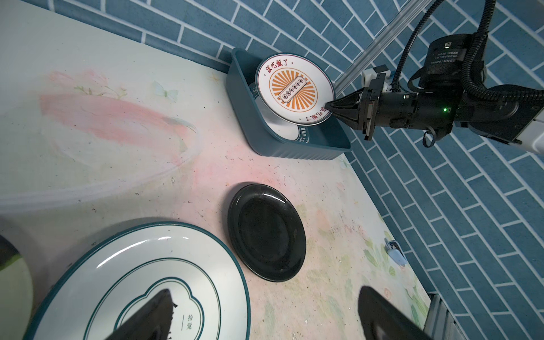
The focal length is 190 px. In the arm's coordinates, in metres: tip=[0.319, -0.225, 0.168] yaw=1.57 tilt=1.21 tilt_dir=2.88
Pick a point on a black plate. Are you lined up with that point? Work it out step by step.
Black plate: at (267, 233)
Where the gripper would land if it went straight down: (175, 323)
Gap right in the image: about 0.110 m
Gap up in the image: about 0.117 m
Image right, in the arm's axes = (cos(yaw), sin(yaw)) = (cos(1.57), sin(1.57)) = (0.001, 1.000)
Image up, in the arm's axes = (-sin(yaw), cos(yaw)) = (-1.000, 0.001)
Move = gap right * image right + gap up * image up = 0.110 * (0.001, 1.000) + 0.117 * (-1.000, 0.001) = (-0.117, 0.110) m
Goal = tip + move = (0.319, -0.225) + (-0.117, 0.110) = (0.202, -0.115) m
Length of the move = sqrt((-0.117)^2 + 0.110^2) = 0.161 m
Lined up (within 0.02 m)? 0.161 >= 0.02, so no
